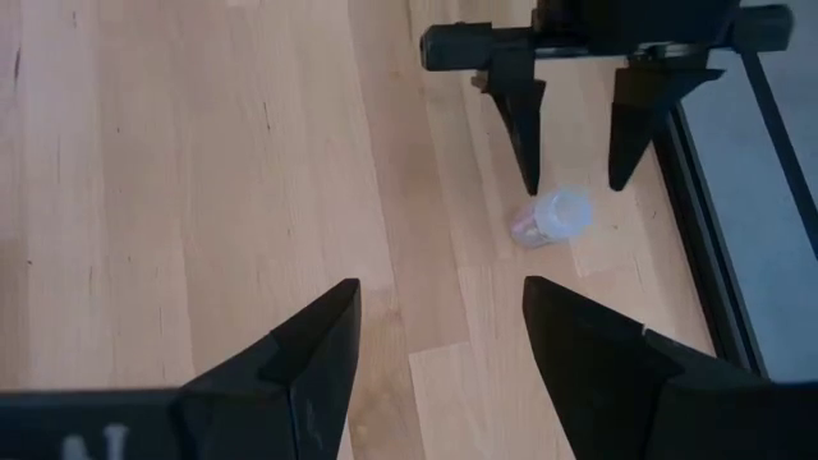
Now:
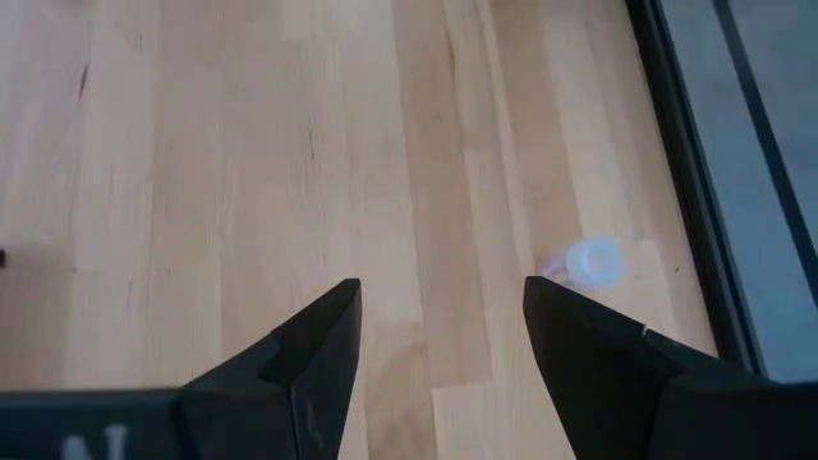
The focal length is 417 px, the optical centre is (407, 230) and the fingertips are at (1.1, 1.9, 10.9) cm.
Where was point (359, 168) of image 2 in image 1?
[319, 134]
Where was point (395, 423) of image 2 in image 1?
[373, 388]
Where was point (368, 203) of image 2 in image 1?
[331, 170]
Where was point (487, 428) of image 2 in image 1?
[467, 388]
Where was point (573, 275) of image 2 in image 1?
[546, 229]
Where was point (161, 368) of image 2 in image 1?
[131, 358]
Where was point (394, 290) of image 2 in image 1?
[363, 257]
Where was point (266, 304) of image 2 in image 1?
[234, 287]
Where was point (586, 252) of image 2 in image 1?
[558, 205]
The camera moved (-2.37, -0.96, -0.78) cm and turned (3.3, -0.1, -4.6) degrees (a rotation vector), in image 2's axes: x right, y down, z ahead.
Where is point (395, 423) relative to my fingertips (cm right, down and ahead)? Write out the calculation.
In image 1: (373, 388)
Lens distortion: small
Without the rotation = (373, 388) rotated by (-3.3, 0.1, 4.6) degrees = (359, 413)
Disparity in x = 359 - 395 = -36 px
Pixels from centre = 359 - 407 = -48 px
Depth = (focal length * move right - pixels from centre * move ahead) / disparity = (417 * (-2.37) - (-48) * (-0.78)) / (-36) = (-988.29 - 37.44) / (-36) = -1025.73 / (-36) = 28.5 cm
Right of the camera = (x - centre x) * depth / focal length = (395 - 407) * 28.5 / 417 = -0.8 cm
Down from the camera = (y - centre y) * depth / focal length = (423 - 230) * 28.5 / 417 = 13.2 cm
From the fingertips = (right, down, depth) - fingertips = (-0.8, 13.2, 28.5) - (1.1, 1.9, 10.9) = (-1.9, 11.3, 17.6) cm
Is that point where the fingertips would close? no
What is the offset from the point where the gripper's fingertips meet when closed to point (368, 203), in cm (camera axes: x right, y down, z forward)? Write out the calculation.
In image 1: (331, 170)
Lens distortion: small
Without the rotation = (331, 170) rotated by (-3.3, 0.1, 4.6) degrees = (336, 189)
Disparity in x = 336 - 368 = -32 px
Pixels from centre = 336 - 407 = -71 px
Depth = (focal length * move right - pixels from centre * move ahead) / disparity = (417 * (-2.37) - (-71) * (-0.78)) / (-32) = (-988.29 - 55.38) / (-32) = -1043.67 / (-32) = 32.6 cm
Right of the camera = (x - centre x) * depth / focal length = (368 - 407) * 32.6 / 417 = -3.0 cm
Down from the camera = (y - centre y) * depth / focal length = (203 - 230) * 32.6 / 417 = -2.1 cm
From the fingertips = (right, down, depth) - fingertips = (-3.0, -2.1, 32.6) - (1.1, 1.9, 10.9) = (-4.1, -4.0, 21.7) cm
Is that point where the fingertips would close? no
